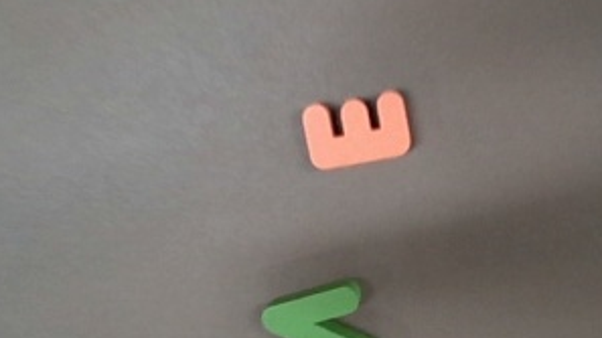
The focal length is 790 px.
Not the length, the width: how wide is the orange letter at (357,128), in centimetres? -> About 2.1 centimetres.
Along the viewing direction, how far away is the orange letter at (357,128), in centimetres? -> About 24.3 centimetres.
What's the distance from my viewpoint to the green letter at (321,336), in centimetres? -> About 25.0 centimetres.
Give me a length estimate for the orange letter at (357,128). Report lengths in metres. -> About 0.033 metres.
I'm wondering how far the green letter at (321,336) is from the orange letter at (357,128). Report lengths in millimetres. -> About 68 millimetres.
